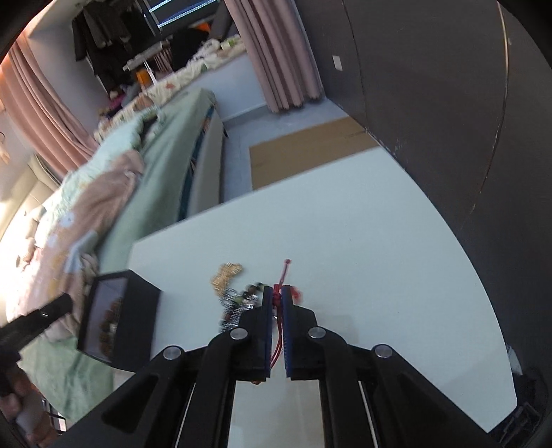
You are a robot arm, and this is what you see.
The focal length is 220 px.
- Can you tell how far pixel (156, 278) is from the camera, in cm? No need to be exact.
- The camera is 27 cm from pixel (156, 278).
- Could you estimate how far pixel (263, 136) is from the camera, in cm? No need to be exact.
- Maybe 137 cm.
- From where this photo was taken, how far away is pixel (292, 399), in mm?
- Roughly 132 mm.
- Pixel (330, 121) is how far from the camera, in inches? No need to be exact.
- Its depth is about 49 in.
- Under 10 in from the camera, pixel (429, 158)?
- No.
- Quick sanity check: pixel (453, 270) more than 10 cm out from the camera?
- Yes.
